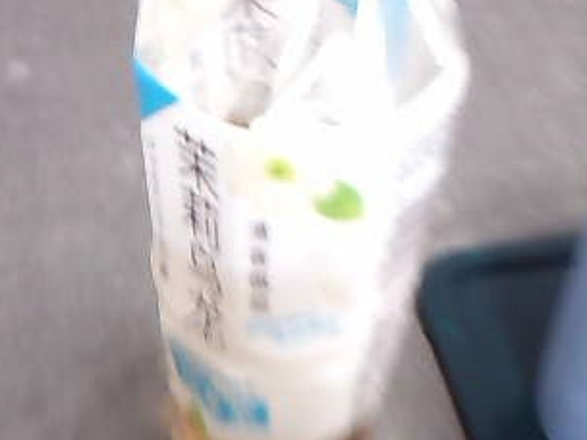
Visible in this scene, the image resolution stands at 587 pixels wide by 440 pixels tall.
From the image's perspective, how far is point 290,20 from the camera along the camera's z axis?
151mm

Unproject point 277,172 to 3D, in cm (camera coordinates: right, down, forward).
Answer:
(-0.3, -0.8, 15.2)

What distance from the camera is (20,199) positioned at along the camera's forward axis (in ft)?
1.17

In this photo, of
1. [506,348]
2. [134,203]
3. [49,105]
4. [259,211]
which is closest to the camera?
[259,211]

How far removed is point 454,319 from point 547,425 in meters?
0.06

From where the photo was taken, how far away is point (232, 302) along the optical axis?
0.18m

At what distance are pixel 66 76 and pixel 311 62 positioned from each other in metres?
0.28

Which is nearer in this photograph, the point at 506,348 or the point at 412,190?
the point at 412,190

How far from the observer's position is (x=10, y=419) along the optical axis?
29.3cm

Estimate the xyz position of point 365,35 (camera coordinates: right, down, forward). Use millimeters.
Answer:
(12, -31, 151)

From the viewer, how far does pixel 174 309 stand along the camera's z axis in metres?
0.20

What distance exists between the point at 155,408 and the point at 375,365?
117mm

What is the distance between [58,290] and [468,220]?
16.9 centimetres

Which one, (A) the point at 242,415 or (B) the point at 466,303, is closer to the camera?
(A) the point at 242,415

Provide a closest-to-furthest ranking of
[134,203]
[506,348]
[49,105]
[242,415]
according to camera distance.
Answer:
[242,415]
[506,348]
[134,203]
[49,105]

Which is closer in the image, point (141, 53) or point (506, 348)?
point (141, 53)

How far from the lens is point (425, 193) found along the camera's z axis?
6.61 inches

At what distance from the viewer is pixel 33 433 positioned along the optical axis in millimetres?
290

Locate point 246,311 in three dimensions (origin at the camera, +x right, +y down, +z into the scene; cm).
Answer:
(-1.0, 1.9, 18.3)

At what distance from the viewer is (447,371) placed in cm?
31.4

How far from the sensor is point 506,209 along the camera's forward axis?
14.85 inches

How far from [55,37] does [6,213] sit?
110mm
